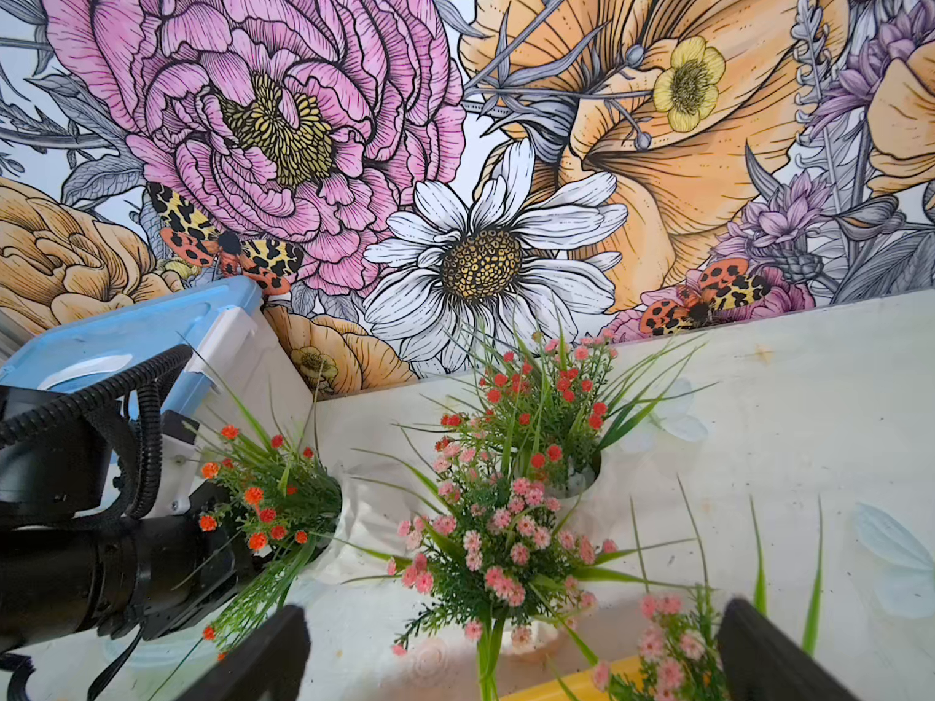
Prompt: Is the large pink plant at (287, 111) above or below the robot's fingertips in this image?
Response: Above

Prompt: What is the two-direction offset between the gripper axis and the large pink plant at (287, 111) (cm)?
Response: 20.4 cm to the left and 12.8 cm up

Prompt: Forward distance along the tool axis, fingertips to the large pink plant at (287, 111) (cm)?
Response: Approx. 37.4 cm

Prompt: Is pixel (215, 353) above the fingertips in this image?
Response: Yes

